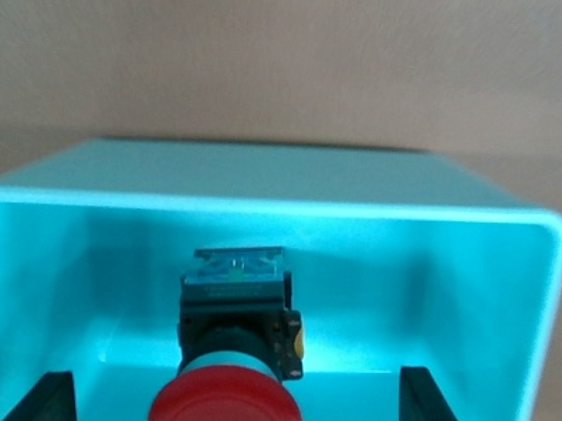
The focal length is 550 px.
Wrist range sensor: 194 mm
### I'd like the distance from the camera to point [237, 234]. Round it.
around 20cm

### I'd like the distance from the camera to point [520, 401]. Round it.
around 15cm

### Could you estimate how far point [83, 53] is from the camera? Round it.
around 18cm

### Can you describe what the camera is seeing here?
A bright cyan box sits against a plain brownish surface, with its open side facing the camera. Inside it is a push-button switch with a red cap and a black body. Two dark gripper fingers poke in at the bottom edge of the view.

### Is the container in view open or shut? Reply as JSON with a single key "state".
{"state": "open"}

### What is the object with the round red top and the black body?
A push-button switch

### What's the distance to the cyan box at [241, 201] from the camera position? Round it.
around 12cm

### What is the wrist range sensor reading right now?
194 mm

